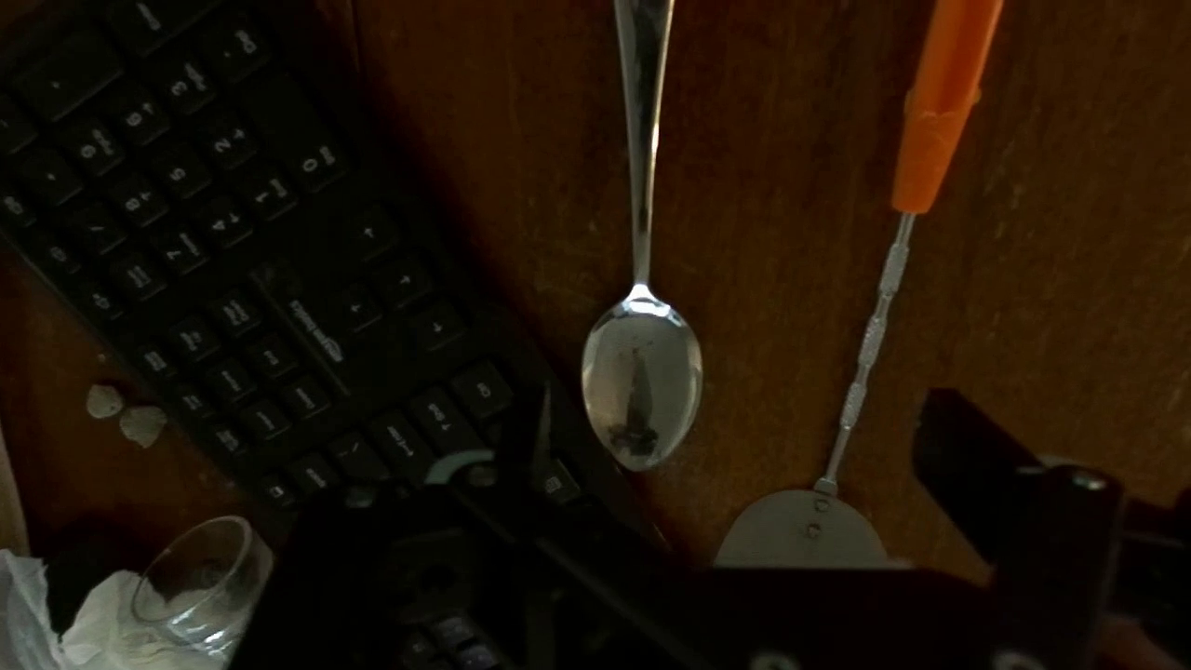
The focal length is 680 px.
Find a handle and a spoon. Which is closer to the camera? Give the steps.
Handle: pixel (944, 94), depth ~ 19.6 cm
Spoon: pixel (643, 359), depth ~ 25.1 cm
Comparison: 19.6 < 25.1
Closer to the camera: handle
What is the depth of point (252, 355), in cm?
24.3
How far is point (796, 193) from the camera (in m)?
0.227
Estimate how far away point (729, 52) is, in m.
0.209
